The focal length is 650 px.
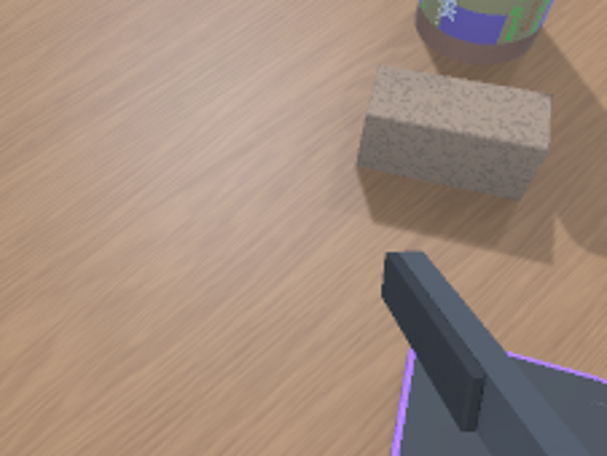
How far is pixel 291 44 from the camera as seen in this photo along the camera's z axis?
36.2 cm

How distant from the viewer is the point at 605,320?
290 mm

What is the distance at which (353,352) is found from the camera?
10.87 inches

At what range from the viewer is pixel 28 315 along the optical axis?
274 mm

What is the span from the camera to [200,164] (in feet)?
1.044

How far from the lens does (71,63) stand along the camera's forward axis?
13.74 inches

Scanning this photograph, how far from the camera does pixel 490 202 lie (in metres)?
0.316

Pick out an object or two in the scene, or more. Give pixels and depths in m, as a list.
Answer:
- box (455, 132): 0.285 m
